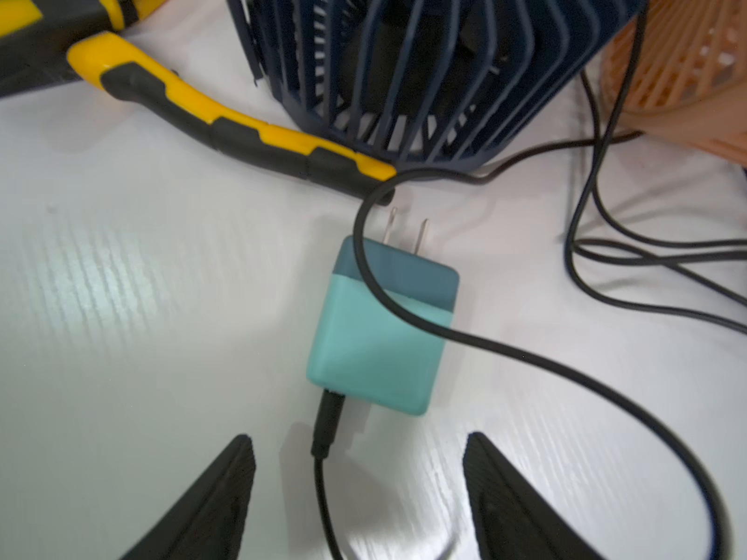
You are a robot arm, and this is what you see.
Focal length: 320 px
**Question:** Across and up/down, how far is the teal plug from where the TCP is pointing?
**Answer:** 0.4 centimetres to the right / 2.6 centimetres up.

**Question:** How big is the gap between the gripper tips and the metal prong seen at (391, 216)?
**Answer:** 7.9 centimetres.

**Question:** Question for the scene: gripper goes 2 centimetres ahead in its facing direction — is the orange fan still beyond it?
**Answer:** Yes.

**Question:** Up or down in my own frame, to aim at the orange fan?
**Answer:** Up.

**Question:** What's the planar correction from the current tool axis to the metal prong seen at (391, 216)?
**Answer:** 1.3 centimetres to the right / 5.0 centimetres up.

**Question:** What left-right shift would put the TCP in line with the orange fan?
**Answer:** 10.8 centimetres to the right.

